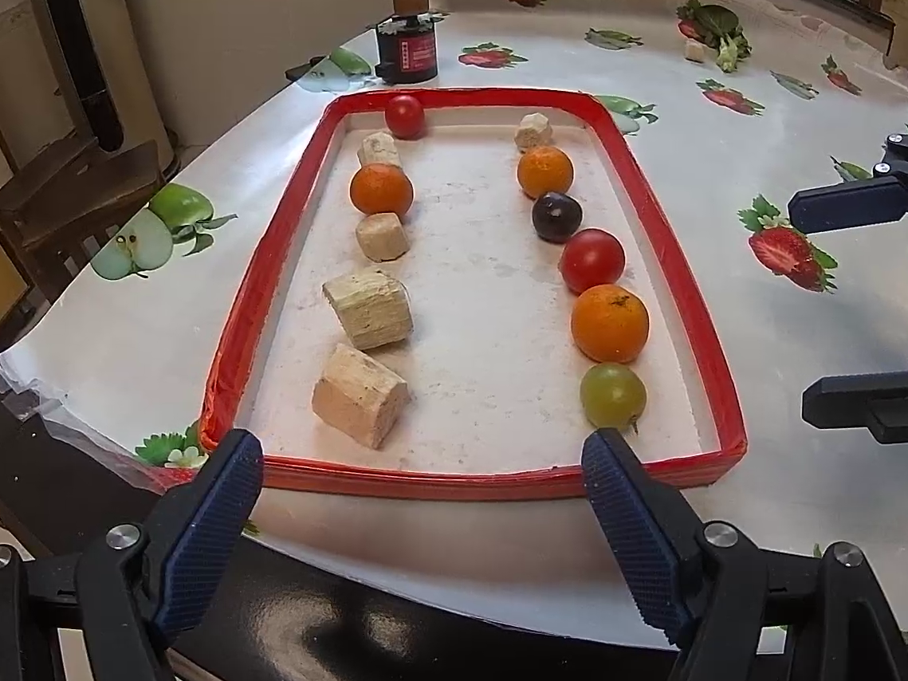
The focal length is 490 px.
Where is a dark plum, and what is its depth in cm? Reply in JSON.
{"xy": [556, 217], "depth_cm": 25.3}
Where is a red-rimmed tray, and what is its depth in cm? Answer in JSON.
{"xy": [271, 259], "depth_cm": 24.0}
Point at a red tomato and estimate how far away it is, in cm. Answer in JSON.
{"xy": [594, 261], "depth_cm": 22.1}
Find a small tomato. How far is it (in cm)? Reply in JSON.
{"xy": [404, 116], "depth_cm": 34.1}
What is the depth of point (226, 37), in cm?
157.8
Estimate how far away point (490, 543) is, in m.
0.16
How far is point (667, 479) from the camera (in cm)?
15.1
